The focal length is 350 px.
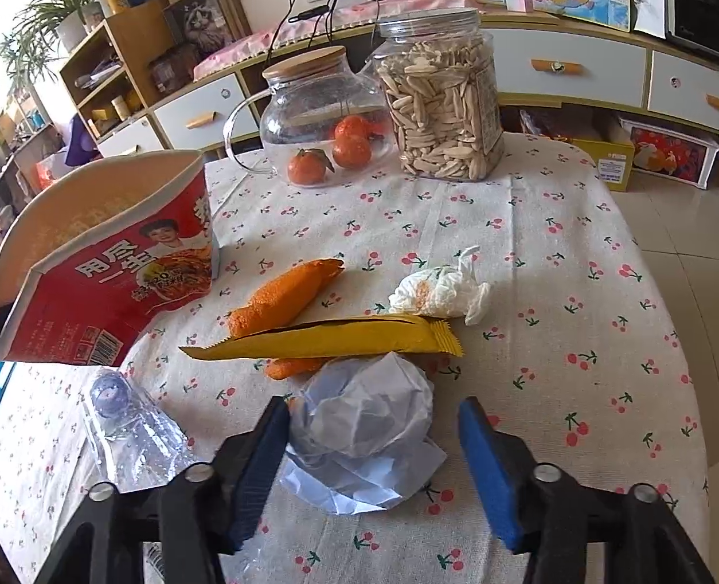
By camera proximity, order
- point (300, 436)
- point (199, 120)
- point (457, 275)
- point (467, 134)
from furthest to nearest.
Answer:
1. point (199, 120)
2. point (467, 134)
3. point (457, 275)
4. point (300, 436)

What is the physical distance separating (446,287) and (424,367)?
0.045 metres

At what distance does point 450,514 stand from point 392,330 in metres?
0.091

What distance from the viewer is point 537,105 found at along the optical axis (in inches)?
26.73

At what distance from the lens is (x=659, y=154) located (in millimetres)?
648

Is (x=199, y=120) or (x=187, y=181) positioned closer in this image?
(x=187, y=181)

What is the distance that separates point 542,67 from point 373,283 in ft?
2.406

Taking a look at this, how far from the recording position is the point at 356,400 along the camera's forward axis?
0.120 m

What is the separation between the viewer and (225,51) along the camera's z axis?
0.818 metres

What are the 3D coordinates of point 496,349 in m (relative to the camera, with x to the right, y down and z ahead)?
(0.075, 0.031, 0.182)

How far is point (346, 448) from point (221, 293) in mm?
207

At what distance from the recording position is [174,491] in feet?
0.211

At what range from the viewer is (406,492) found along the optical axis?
4.82 inches

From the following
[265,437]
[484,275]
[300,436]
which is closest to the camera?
[265,437]

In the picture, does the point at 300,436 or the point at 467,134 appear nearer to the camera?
the point at 300,436

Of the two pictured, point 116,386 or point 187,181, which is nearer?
point 187,181

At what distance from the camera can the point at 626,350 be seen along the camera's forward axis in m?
0.160

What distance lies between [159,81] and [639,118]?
144.1cm

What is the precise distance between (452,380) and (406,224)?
0.134 metres

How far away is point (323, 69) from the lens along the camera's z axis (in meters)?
0.279

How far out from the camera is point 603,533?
5.2cm

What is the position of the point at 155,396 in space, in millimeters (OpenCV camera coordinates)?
(-154, 75, 224)

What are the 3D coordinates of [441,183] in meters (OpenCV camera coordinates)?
(0.071, -0.097, 0.297)
